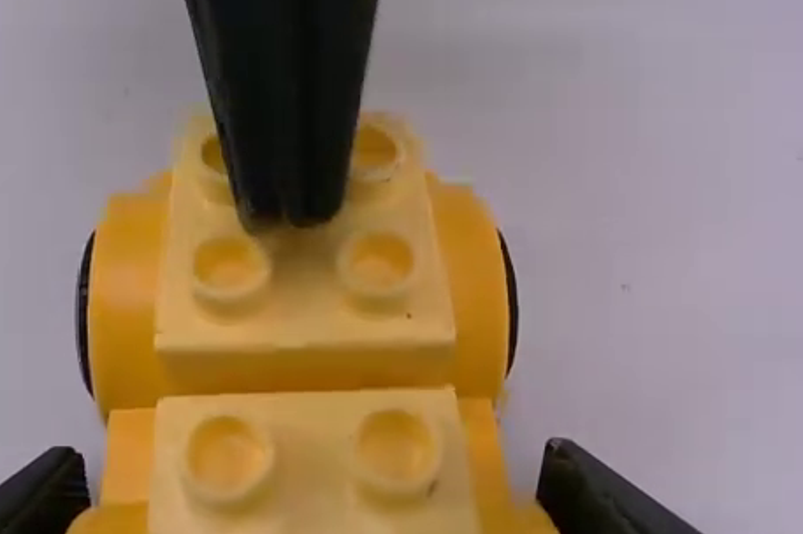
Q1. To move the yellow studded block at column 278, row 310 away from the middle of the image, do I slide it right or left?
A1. left

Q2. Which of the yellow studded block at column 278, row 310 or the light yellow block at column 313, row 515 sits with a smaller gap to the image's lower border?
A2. the light yellow block

